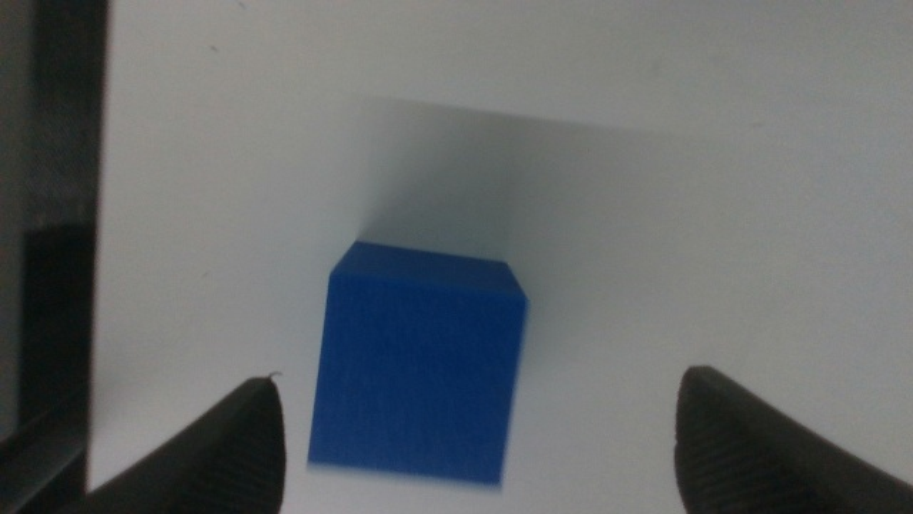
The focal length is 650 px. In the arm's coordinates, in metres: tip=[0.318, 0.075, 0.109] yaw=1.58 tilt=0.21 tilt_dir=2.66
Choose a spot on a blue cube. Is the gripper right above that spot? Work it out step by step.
Blue cube: at (421, 363)
Spot straight below the gripper: (453, 344)
Error right in the image ≈ -0.008 m
Error up in the image ≈ -0.005 m
Image right, in the arm's axes = (cos(yaw), sin(yaw)) = (cos(1.58), sin(1.58)) = (-0.009, 1.000)
Image up, in the arm's axes = (-sin(yaw), cos(yaw)) = (-1.000, -0.009)
Move = error right * image right + error up * image up = -0.008 * (-0.009, 1.000) + (-0.005) * (-1.000, -0.009) = (0.005, -0.008) m
New position = tip + move = (0.318, 0.075) + (0.005, -0.008) = (0.323, 0.067) m
Distance to move = sqrt(0.005^2 + (-0.008)^2) = 0.009 m
Lined up (within 0.02 m)? 0.009 < 0.02, so yes
